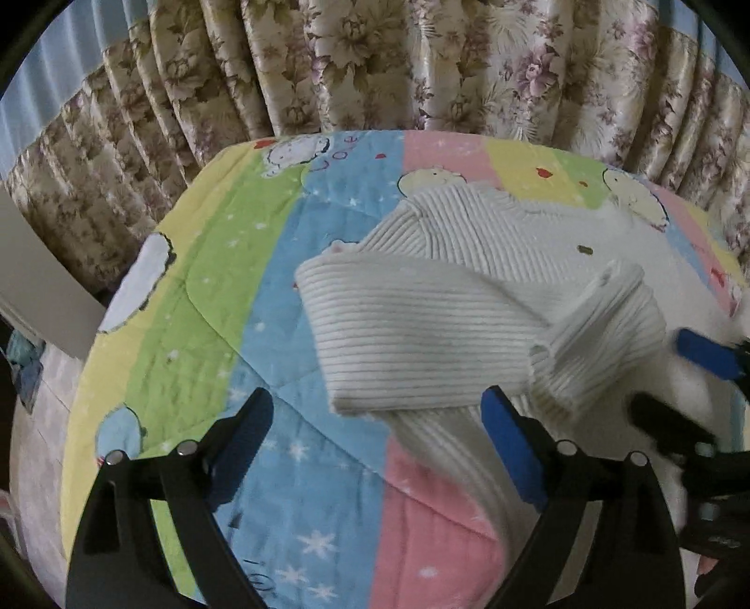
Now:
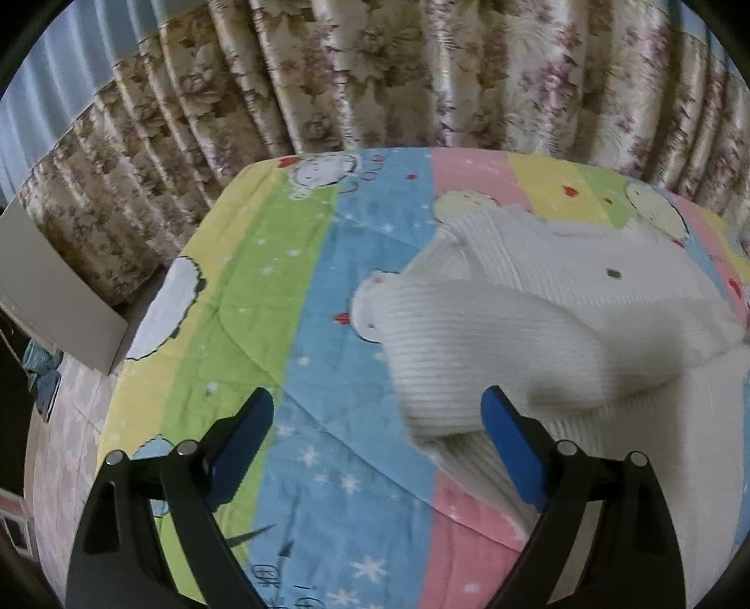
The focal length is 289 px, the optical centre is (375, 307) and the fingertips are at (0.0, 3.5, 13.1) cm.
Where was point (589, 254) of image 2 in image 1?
[559, 231]
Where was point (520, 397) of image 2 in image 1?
[464, 375]
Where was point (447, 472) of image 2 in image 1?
[399, 442]
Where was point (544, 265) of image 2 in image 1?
[510, 238]
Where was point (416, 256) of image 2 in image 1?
[376, 227]
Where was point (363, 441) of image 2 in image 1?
[314, 407]
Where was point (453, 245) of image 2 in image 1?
[414, 216]
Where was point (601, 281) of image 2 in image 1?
[570, 256]
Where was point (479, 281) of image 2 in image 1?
[436, 251]
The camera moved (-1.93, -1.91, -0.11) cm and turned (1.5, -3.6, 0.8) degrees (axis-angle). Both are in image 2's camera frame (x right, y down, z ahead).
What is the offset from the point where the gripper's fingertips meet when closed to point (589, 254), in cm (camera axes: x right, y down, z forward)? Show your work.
In image 1: (559, 231)
Lens distortion: too large to triangulate
Depth ≈ 22.3 cm
Right of the camera ≈ 21.1 cm
Down from the camera ≈ -5.2 cm
Offset = (right, down, depth) - fingertips = (21.1, -5.2, 22.3) - (0.0, 3.5, 13.1) = (21.1, -8.7, 9.2) cm
If I closed now, would that point be between the fingertips? no
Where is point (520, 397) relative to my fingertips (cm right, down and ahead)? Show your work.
In image 1: (464, 375)
Lens distortion: too large to triangulate
Depth ≈ 15.0 cm
Right of the camera ≈ 8.6 cm
Down from the camera ≈ 5.4 cm
Offset = (right, down, depth) - fingertips = (8.6, 5.4, 15.0) - (0.0, 3.5, 13.1) = (8.6, 1.9, 1.9) cm
If I closed now, would that point be between the fingertips? no
